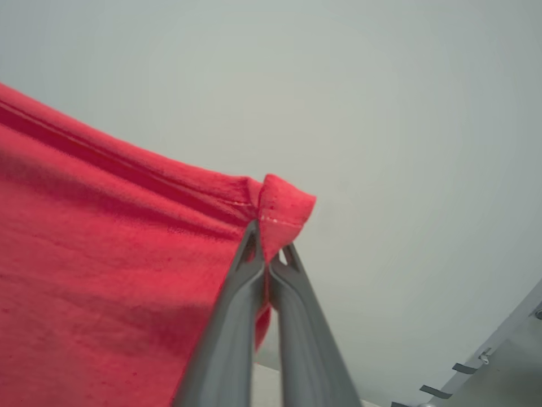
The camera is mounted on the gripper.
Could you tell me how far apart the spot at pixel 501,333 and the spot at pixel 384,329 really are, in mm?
Approximately 188 mm.

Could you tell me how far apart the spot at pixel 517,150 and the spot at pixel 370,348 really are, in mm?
Approximately 418 mm.

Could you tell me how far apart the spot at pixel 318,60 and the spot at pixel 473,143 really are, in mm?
Approximately 238 mm.

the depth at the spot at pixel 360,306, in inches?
I'd say 20.5 in.

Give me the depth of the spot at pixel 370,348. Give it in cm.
About 55.2 cm.

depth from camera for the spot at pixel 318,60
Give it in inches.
Looks like 15.3 in.

